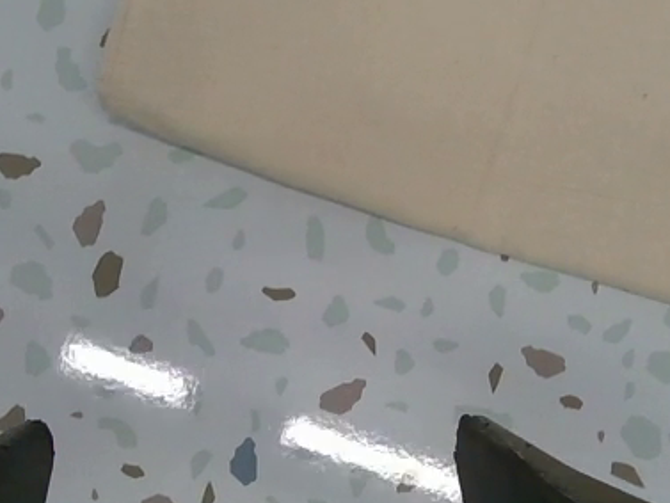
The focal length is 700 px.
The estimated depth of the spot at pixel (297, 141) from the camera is 29.8 centimetres.
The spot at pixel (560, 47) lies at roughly 30.0 centimetres from the camera.
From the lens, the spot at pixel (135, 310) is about 29.7 centimetres away.
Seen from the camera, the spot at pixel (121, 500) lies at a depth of 30.0 centimetres.
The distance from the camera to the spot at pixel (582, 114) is 30.1 centimetres.
